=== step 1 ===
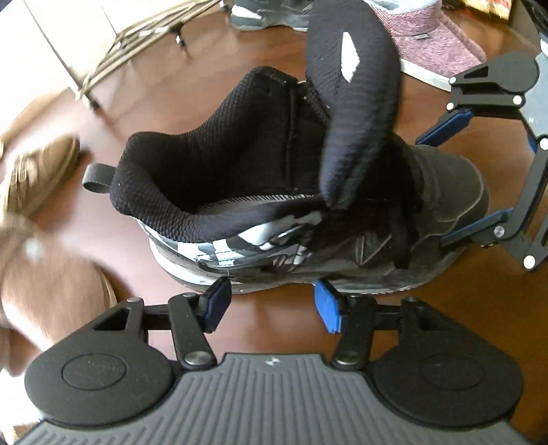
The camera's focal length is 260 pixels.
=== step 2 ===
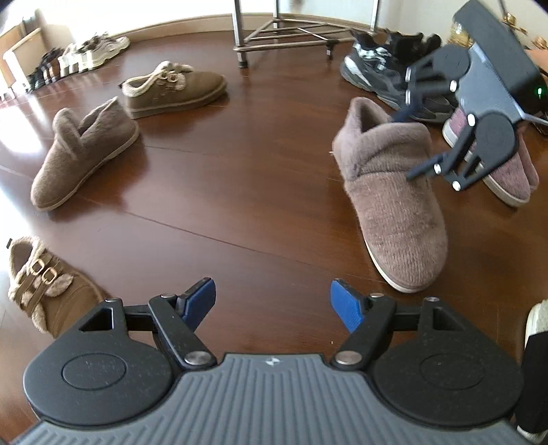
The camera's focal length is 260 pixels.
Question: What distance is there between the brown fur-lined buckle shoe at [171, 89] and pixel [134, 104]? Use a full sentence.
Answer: The 3D distance between the brown fur-lined buckle shoe at [171, 89] and pixel [134, 104] comes to 9.2 cm.

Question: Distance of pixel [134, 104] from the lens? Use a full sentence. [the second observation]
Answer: The picture puts pixel [134, 104] at a depth of 44.6 cm.

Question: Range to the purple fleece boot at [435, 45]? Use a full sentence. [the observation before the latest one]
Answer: From the lens, the purple fleece boot at [435, 45] is about 23.1 cm away.

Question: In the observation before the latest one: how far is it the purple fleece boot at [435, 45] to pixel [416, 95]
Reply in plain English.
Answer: Straight-line distance, the purple fleece boot at [435, 45] to pixel [416, 95]: 9.1 cm.

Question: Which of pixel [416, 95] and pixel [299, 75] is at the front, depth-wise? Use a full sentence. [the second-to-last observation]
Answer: In the comparison between pixel [416, 95] and pixel [299, 75], the closer to the camera is pixel [416, 95].

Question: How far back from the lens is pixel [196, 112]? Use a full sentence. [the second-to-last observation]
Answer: Pixel [196, 112] appears at a camera distance of 31.1 cm.

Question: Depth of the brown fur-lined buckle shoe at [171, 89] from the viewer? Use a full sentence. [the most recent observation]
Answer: The picture puts the brown fur-lined buckle shoe at [171, 89] at a depth of 43.6 cm.

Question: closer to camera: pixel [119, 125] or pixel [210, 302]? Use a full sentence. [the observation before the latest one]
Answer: When pixel [119, 125] and pixel [210, 302] are compared by distance to the camera, the closer is pixel [210, 302].

